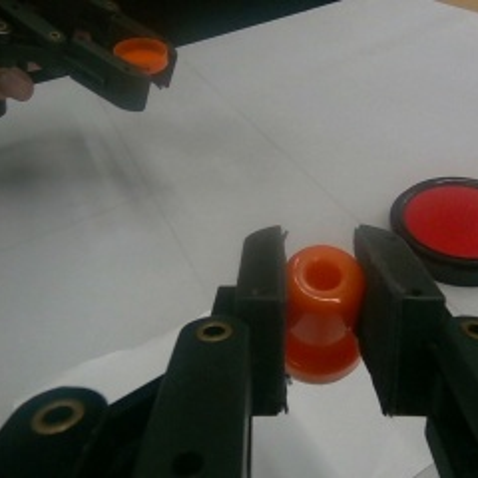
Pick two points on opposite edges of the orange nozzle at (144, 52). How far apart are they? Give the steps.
Real span ≈ 2.7 cm
Endpoints: (121, 41), (166, 63)
Apparent span = √((166 − 121)² + (63 − 41)²) = 50 px
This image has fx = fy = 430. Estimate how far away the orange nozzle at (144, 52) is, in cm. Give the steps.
Depth = focal length × real span / apparent span = 430 × 2.7 / 50 = 23.2 cm
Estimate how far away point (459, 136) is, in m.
0.291
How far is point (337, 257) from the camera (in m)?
0.084
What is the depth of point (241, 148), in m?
0.309
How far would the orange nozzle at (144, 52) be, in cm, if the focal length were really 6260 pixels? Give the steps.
Depth = focal length × real span / apparent span = 6260 × 2.7 / 50 = 338.0 cm
